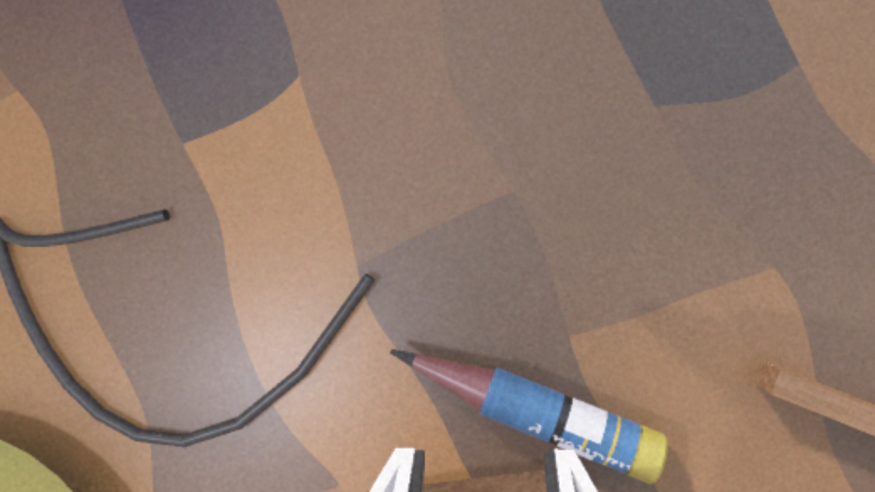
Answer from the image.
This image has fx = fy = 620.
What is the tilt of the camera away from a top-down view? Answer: 11 degrees
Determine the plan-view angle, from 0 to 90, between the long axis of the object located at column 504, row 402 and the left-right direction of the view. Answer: 21 degrees
